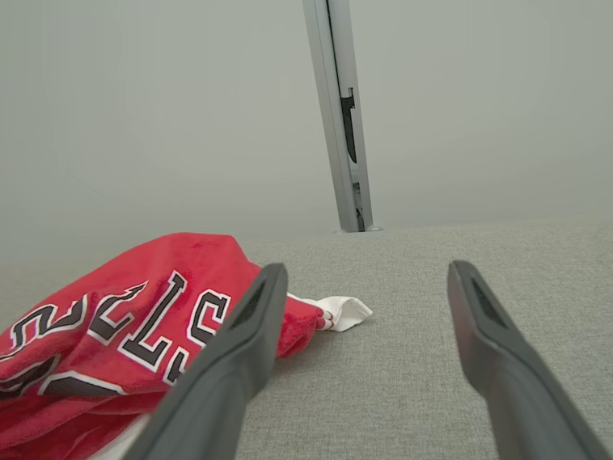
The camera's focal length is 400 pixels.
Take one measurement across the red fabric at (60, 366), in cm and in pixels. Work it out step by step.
Real span ≈ 8.7 cm
Opposite edges: (24, 316), (113, 437)
Span in the image = sqrt((113 - 24)^2 + (437 - 316)^2) = 150 px
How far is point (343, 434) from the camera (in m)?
0.22
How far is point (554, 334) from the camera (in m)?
0.28
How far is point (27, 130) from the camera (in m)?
0.73
